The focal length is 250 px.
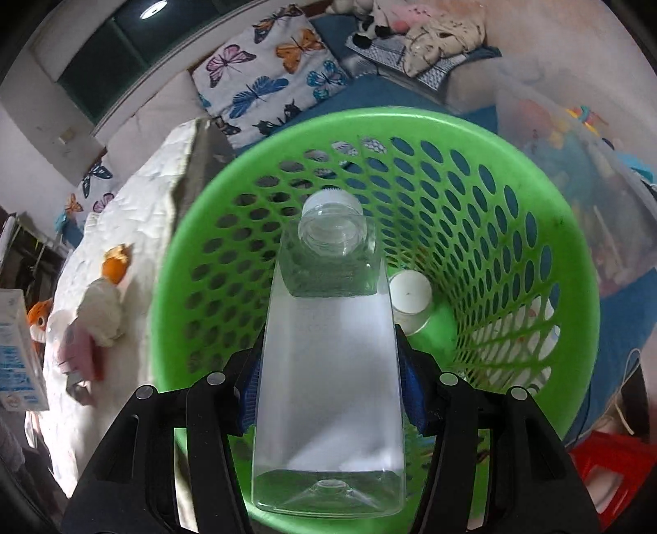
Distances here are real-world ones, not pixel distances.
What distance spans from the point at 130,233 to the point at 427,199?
35.1 cm

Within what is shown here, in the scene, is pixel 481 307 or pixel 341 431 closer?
pixel 341 431

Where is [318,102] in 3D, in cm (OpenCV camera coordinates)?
(-4.8, -65.0, 86.8)

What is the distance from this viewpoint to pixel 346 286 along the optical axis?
4.47 inches

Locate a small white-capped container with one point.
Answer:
(411, 300)

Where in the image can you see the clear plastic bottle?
(329, 349)

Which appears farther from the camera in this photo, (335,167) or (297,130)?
(335,167)

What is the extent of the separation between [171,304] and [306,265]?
0.105 meters

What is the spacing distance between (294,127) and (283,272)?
125mm

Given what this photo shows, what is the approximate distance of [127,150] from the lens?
0.798 metres

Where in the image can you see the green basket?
(567, 255)

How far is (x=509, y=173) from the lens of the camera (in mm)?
120

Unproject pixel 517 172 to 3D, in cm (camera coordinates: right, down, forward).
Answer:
(11.2, -5.5, 11.4)

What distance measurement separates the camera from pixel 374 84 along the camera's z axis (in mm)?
814

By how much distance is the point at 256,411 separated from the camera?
0.084 metres

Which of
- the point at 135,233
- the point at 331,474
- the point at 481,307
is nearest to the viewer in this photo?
the point at 331,474

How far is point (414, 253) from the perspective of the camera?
0.285m

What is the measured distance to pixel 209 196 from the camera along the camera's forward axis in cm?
17.3

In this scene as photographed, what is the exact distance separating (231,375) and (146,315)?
13.6cm

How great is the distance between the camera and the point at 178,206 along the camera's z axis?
235 millimetres

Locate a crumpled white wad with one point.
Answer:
(103, 312)
